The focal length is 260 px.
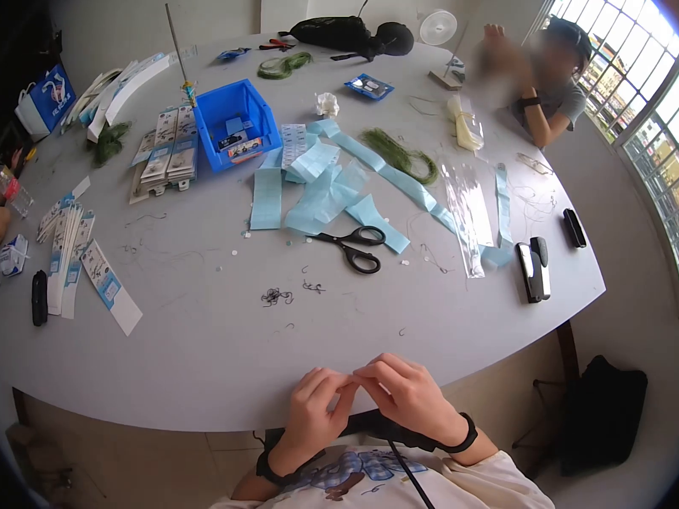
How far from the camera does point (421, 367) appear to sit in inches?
9.44

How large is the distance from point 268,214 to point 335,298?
0.530ft

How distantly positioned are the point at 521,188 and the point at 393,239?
0.412 m

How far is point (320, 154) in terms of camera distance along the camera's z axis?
0.425 metres

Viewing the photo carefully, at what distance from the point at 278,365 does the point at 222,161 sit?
12.42 inches

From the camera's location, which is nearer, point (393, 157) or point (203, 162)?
point (203, 162)

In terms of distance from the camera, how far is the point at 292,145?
17.11 inches

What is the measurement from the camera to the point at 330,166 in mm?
409

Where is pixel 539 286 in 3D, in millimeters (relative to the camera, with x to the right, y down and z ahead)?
(364, 59, 367)

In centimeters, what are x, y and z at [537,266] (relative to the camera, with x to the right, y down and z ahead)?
(36.6, 2.1, 37.9)

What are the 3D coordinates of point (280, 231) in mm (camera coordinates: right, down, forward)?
(-86, -34, 375)

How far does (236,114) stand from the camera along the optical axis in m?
0.459

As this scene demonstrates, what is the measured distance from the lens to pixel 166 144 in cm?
39.3

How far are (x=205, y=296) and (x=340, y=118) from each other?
447mm

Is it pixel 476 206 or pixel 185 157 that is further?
pixel 476 206

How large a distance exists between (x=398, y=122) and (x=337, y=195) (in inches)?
10.78

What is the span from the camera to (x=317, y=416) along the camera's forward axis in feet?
0.746

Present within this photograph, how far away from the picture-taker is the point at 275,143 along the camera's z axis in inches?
15.81

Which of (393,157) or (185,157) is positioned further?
(393,157)

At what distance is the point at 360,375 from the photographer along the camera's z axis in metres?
0.250

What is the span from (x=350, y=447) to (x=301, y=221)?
36.0 cm

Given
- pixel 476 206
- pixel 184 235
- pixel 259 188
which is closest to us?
pixel 184 235

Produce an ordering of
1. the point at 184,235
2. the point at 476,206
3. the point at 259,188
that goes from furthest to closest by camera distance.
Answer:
the point at 476,206, the point at 259,188, the point at 184,235
